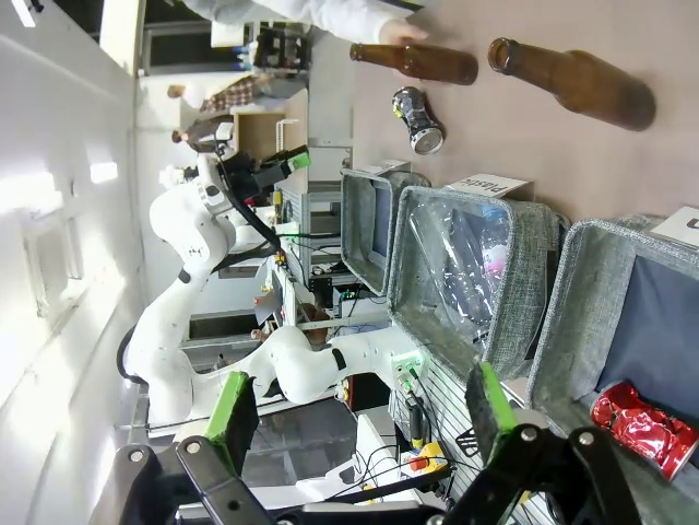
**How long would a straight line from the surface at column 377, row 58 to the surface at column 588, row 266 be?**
381 millimeters

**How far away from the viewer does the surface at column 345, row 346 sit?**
1020 millimeters

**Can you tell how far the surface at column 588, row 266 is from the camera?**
348 millimeters

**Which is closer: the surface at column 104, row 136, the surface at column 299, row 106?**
the surface at column 299, row 106

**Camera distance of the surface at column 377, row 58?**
496 millimeters

